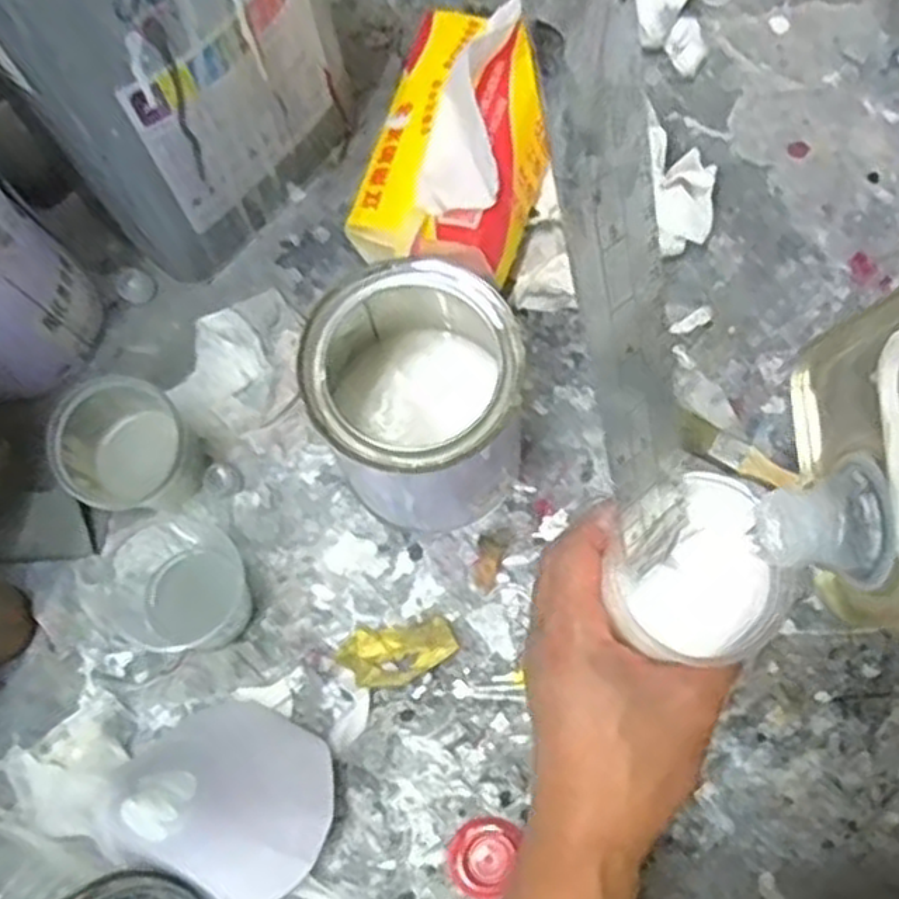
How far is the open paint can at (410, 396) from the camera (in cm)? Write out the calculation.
Edge pixels: (423, 258), (423, 533)
True size ≈ 15.0 cm
Apparent size = 533 - 258 = 275 px
Focal length ≈ 930 px
Depth = focal length × true size / apparent size = 930 × 15.0 / 275 = 50.7 cm
